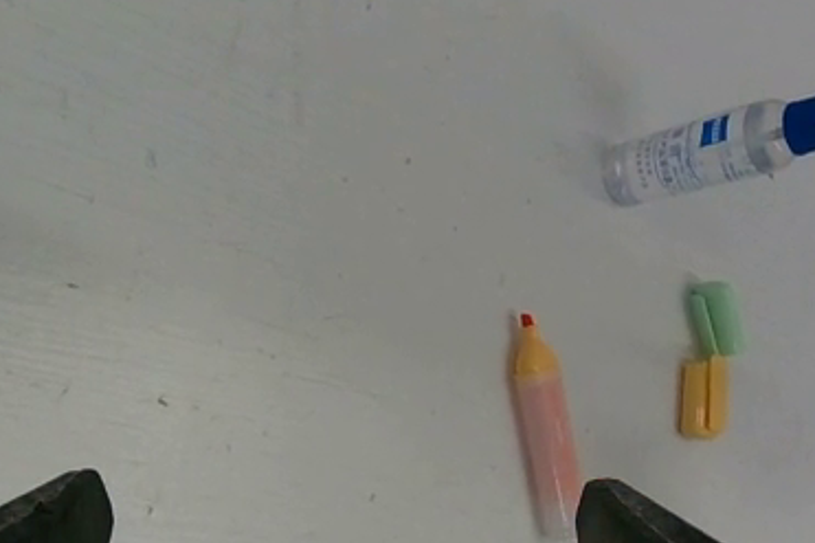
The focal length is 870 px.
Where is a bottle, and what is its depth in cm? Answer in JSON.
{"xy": [745, 141], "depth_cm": 37.3}
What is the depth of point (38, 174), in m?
0.27
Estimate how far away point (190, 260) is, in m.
0.29
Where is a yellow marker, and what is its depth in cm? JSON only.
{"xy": [701, 377], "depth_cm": 45.8}
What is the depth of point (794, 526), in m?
0.54
